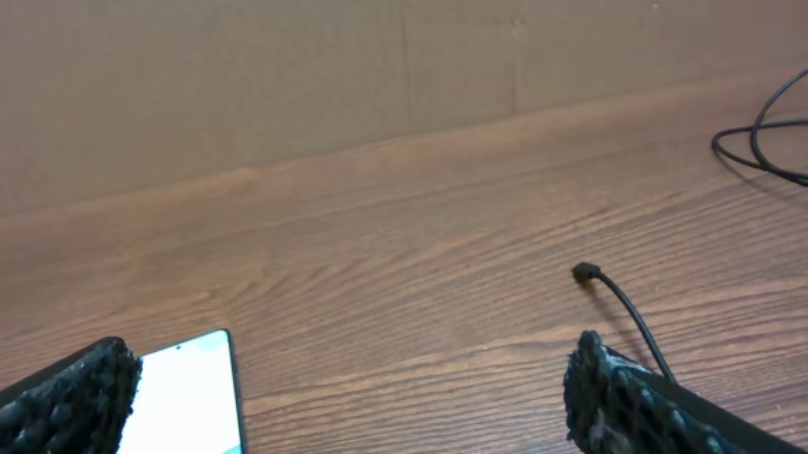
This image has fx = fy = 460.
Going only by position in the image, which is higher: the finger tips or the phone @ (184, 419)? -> the finger tips
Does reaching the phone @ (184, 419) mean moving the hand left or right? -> left
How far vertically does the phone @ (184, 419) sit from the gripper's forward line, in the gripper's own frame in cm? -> down by 16.9 cm
